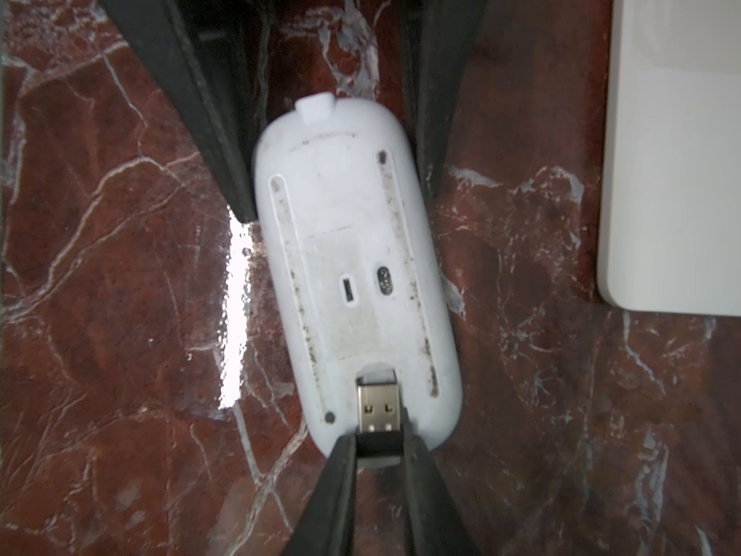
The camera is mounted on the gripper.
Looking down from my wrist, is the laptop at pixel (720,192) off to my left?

no

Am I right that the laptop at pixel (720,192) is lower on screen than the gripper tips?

no

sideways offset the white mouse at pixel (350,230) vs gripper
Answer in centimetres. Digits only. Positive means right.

-0.9

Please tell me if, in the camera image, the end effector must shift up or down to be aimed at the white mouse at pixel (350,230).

up

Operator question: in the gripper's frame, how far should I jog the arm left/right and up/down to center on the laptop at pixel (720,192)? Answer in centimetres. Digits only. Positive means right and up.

+12.9, +6.1

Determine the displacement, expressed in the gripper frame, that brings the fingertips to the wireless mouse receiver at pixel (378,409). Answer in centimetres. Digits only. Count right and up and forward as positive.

-0.1, +1.3, +0.3

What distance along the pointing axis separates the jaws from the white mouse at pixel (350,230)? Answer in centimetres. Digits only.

2.7

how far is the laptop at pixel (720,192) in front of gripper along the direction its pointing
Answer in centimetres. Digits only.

5.7

